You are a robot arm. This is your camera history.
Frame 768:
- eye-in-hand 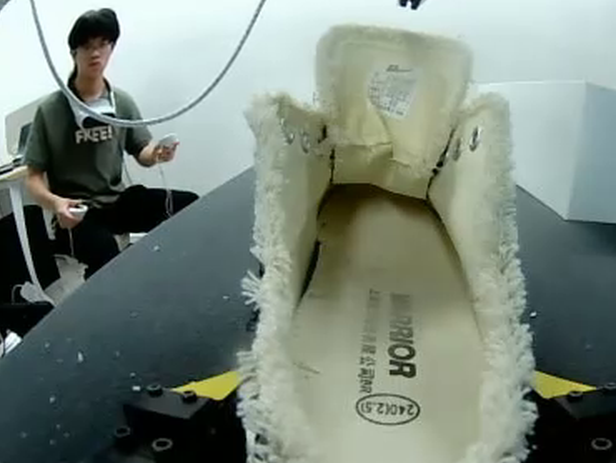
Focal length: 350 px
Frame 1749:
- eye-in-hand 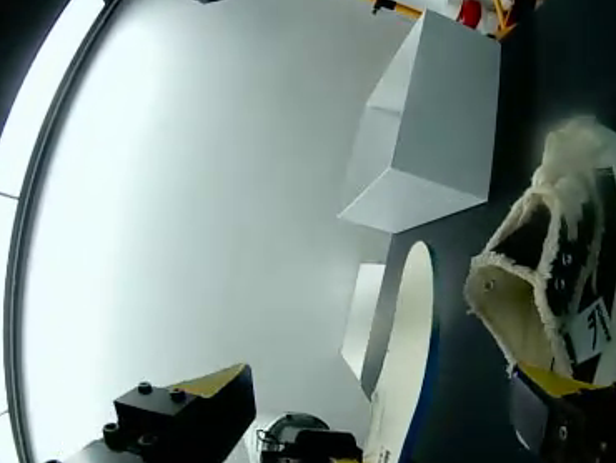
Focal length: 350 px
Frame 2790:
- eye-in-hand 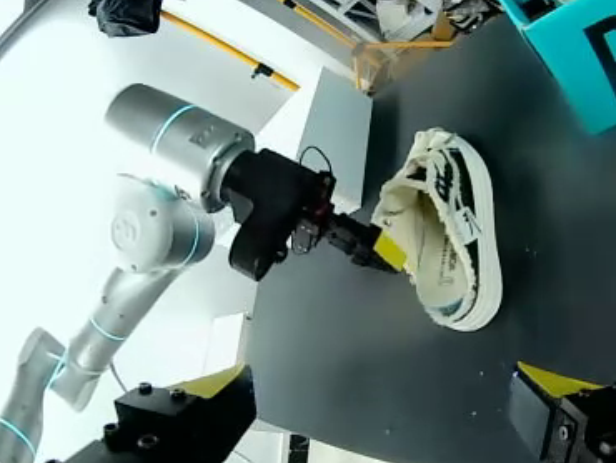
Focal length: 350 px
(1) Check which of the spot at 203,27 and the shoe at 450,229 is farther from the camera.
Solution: The spot at 203,27 is further away.
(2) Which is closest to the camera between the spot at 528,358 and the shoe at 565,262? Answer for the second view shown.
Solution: The shoe at 565,262, it seems.
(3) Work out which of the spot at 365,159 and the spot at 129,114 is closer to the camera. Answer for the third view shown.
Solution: Should be the spot at 129,114.
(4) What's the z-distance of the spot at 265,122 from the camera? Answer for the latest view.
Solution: The depth is 211.6 centimeters.
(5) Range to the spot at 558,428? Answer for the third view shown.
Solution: Roughly 6.0 centimeters from the viewpoint.
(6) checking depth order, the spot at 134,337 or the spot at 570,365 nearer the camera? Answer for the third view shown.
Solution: The spot at 570,365 is in front.
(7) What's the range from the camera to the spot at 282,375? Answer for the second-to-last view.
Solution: I'd say 160.9 centimeters.
